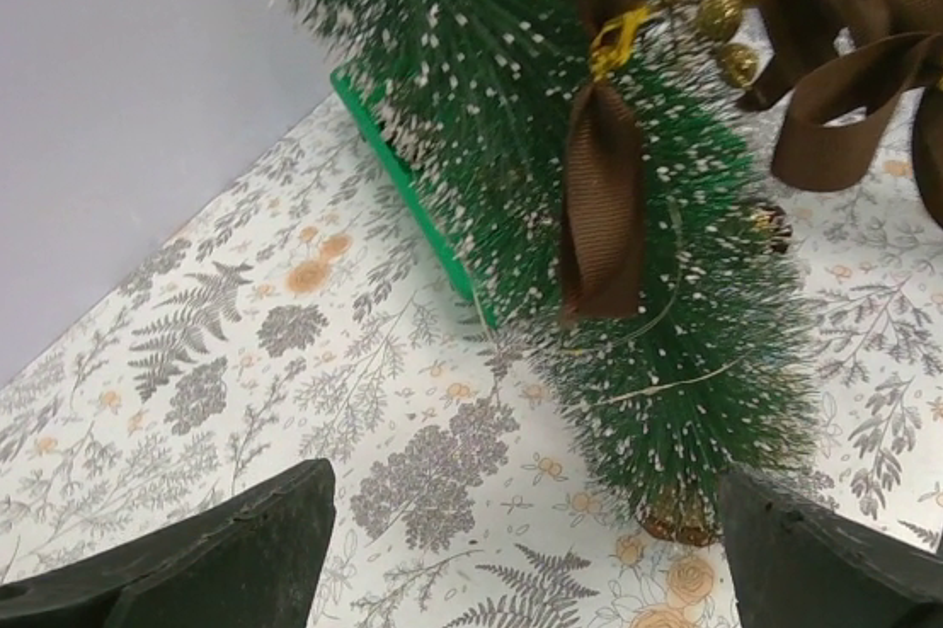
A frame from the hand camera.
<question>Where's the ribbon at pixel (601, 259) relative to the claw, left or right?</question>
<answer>The answer is right.</answer>
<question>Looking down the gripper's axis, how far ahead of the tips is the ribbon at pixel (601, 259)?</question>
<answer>0.041 m in the pointing direction.</answer>
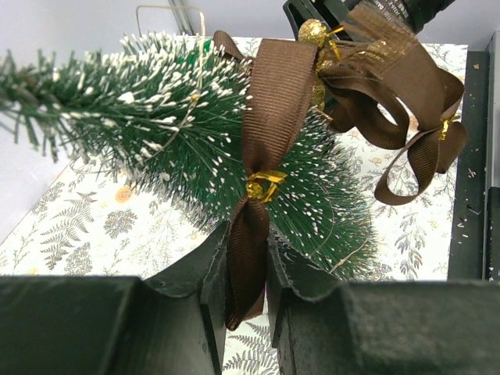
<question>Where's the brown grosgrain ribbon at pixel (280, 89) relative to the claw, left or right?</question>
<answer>The answer is right.</answer>
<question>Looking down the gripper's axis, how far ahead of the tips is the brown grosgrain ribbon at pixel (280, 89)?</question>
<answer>0.014 m in the pointing direction.</answer>
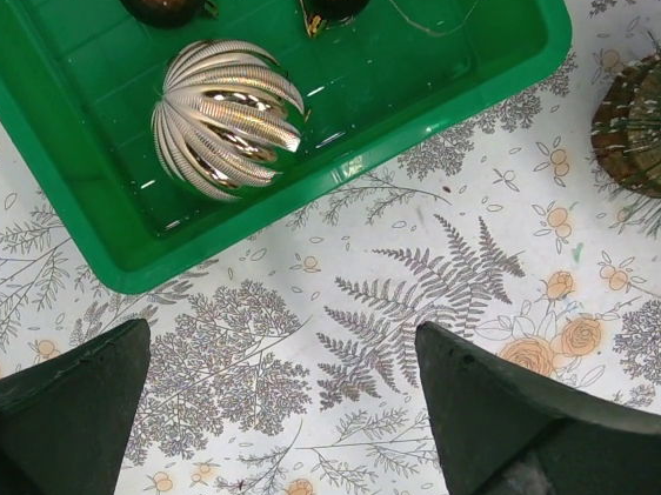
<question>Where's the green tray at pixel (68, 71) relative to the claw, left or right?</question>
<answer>The answer is left.</answer>
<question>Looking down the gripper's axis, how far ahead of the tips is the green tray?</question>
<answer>0.167 m in the pointing direction.</answer>
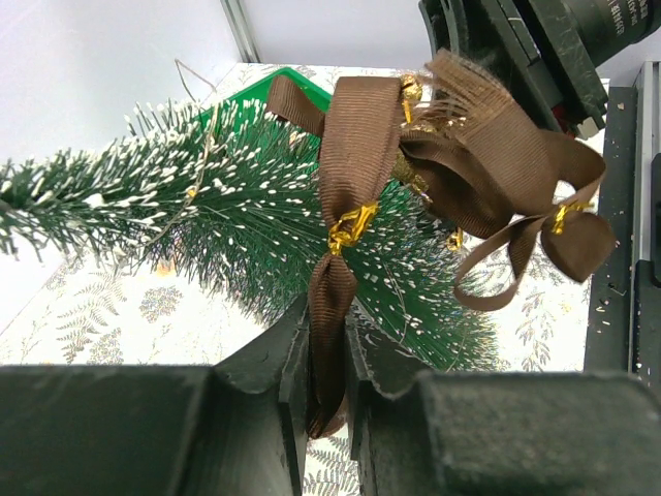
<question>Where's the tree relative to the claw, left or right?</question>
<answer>The answer is left.</answer>
